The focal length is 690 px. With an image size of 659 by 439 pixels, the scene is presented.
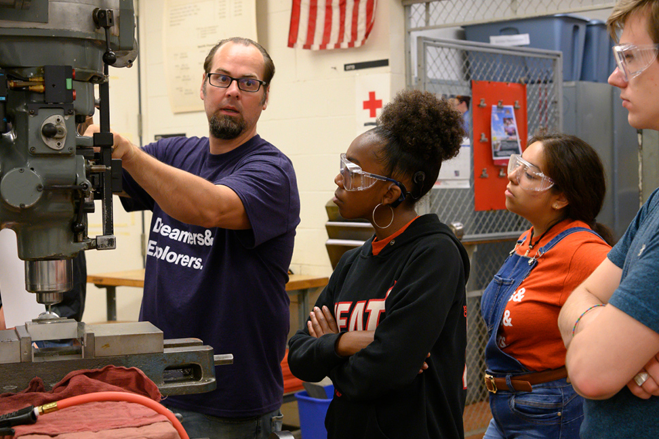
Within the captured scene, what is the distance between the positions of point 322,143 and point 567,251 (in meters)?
2.28

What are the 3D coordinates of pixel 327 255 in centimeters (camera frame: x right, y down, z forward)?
(-1, 22, 411)

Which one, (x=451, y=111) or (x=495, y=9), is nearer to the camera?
(x=451, y=111)

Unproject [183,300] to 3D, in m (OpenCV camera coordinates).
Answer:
(-0.39, 0.22, 1.86)

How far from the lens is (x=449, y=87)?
3672 mm

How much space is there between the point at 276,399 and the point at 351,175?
678 mm

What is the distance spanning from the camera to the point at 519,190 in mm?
2241

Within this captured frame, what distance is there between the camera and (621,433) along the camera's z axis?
1.09 metres

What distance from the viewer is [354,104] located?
3918 mm

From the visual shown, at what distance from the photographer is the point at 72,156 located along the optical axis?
1.20 meters

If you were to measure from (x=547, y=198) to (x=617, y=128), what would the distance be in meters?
2.72

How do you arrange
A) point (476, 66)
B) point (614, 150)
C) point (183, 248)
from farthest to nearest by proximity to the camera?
point (614, 150) > point (476, 66) > point (183, 248)

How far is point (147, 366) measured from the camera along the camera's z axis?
4.18 feet

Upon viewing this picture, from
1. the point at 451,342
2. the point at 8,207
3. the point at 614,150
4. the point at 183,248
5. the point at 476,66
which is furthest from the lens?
the point at 614,150

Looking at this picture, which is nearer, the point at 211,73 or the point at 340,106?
the point at 211,73

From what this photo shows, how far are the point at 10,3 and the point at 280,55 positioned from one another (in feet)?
10.6

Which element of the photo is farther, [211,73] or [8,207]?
[211,73]

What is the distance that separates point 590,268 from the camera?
6.43 ft

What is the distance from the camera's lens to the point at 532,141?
239 cm

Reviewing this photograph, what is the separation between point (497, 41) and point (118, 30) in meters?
3.45

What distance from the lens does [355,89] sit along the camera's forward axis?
3.90m

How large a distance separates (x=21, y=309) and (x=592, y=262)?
5.74 feet

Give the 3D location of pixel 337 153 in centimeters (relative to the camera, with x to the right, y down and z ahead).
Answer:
(5, -38, 402)
